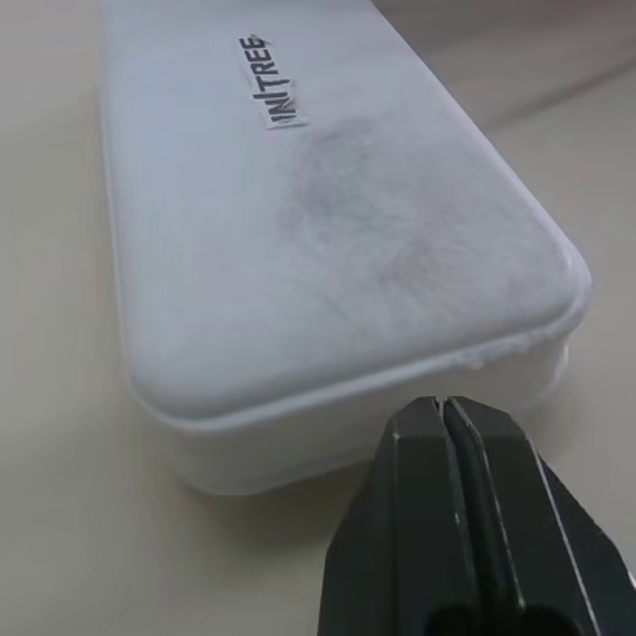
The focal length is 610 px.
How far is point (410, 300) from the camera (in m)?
0.098
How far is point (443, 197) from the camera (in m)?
0.112
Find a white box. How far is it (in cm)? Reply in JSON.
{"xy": [335, 254], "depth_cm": 10.4}
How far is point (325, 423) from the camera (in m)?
0.097
